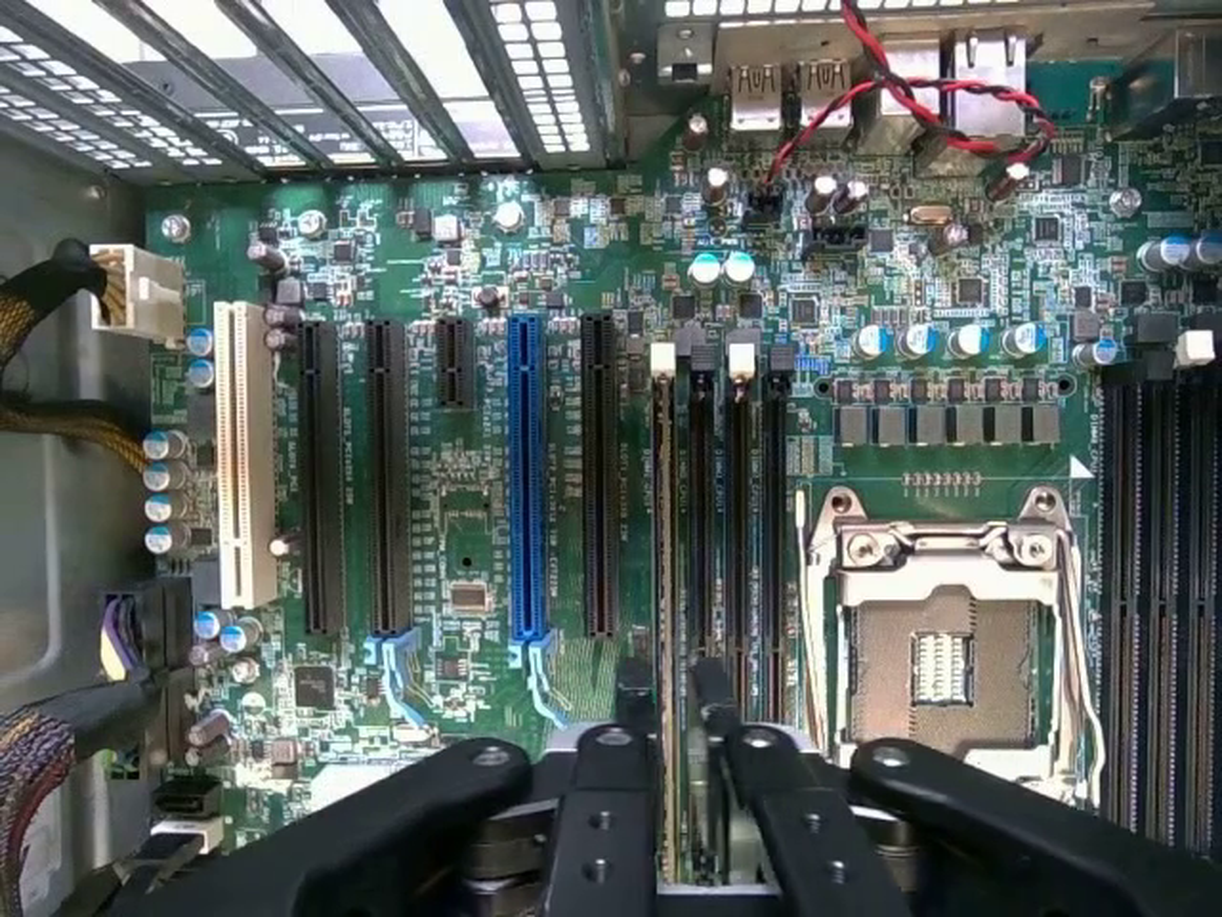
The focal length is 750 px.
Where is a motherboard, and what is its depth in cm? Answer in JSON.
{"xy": [527, 430], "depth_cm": 21.0}
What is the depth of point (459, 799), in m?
0.092
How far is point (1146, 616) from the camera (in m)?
0.205
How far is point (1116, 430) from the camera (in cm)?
20.2
